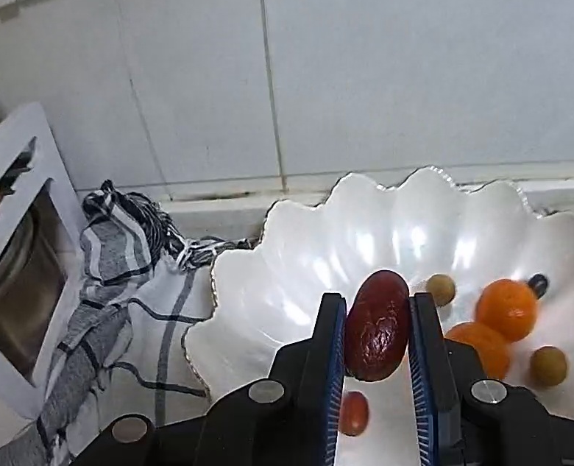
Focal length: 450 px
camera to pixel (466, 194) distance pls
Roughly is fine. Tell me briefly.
I'd say 337 millimeters.
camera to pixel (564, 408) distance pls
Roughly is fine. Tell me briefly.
I'd say 234 millimeters.
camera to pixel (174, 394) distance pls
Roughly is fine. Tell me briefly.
I'd say 305 millimeters.
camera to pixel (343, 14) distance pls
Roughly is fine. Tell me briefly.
I'd say 283 millimeters.
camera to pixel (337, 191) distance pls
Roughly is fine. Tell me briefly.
I'd say 343 millimeters.
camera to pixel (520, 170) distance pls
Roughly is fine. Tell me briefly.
I'd say 358 millimeters.
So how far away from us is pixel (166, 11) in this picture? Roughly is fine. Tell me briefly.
I'd estimate 288 millimeters.
